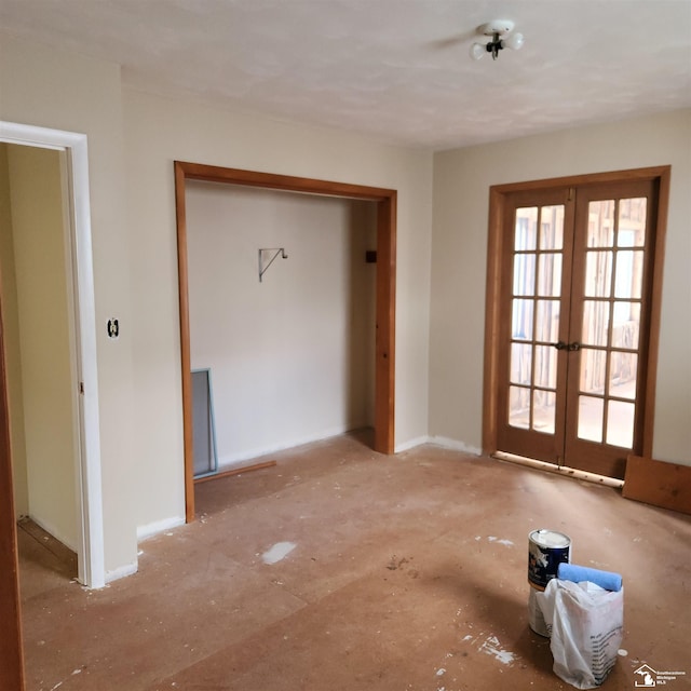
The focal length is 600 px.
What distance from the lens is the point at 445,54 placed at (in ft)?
8.89

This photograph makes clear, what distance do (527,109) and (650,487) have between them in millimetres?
2541

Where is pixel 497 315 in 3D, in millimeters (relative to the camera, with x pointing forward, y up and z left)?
(4867, 239, -1223)

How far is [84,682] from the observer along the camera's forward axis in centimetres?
229

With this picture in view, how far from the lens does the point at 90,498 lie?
291 cm

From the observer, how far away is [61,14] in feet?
7.51

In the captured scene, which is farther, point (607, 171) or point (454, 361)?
point (454, 361)

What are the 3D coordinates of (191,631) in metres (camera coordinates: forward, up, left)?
(2.61, -1.23, 0.67)

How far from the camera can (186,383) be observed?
3619 mm

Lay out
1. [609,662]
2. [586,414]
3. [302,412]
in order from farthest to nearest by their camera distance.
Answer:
[302,412]
[586,414]
[609,662]

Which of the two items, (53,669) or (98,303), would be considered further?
(98,303)

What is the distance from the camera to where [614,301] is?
4230mm

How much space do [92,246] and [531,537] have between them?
237 centimetres

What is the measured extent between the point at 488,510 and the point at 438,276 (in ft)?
6.83

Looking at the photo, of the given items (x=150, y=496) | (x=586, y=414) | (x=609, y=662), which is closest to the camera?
(x=609, y=662)

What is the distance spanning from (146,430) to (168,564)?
2.51ft

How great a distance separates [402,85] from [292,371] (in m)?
2.76

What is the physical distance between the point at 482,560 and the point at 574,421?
173cm

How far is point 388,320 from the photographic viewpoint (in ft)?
16.1

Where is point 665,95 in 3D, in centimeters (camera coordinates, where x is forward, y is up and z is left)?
(342, 142, -181)

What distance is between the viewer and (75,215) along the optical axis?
275cm

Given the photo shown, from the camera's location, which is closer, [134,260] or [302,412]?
[134,260]

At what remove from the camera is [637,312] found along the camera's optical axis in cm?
414
